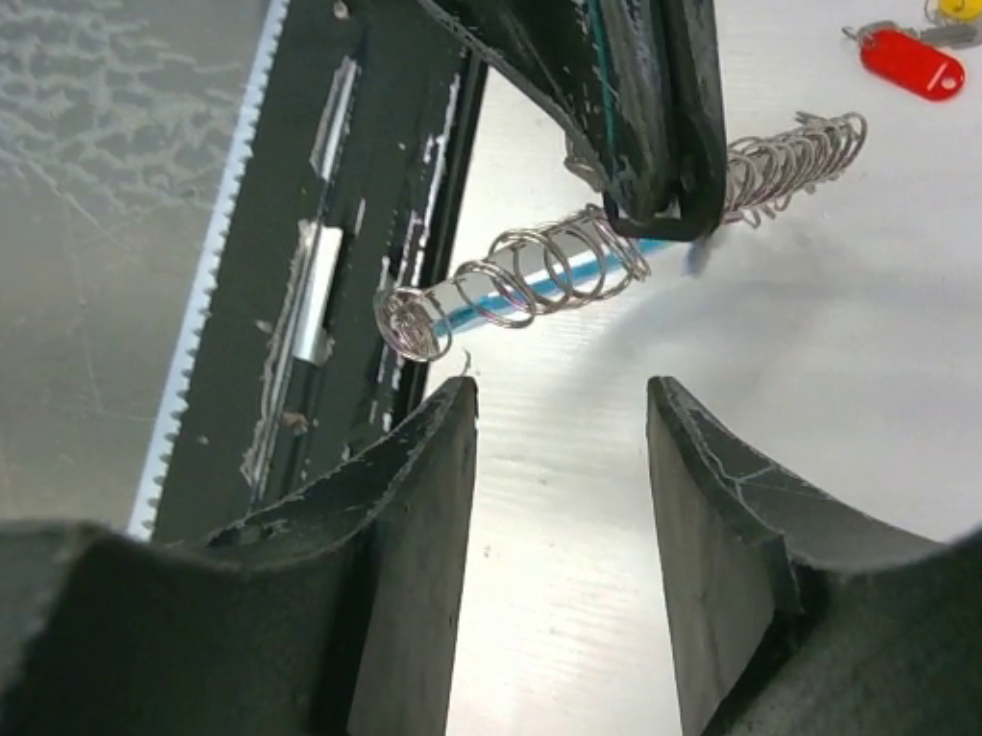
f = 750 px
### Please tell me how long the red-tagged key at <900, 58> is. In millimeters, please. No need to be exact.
51 millimetres

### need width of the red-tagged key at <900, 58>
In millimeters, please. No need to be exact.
22 millimetres

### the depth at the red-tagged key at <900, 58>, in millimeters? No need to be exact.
345 millimetres

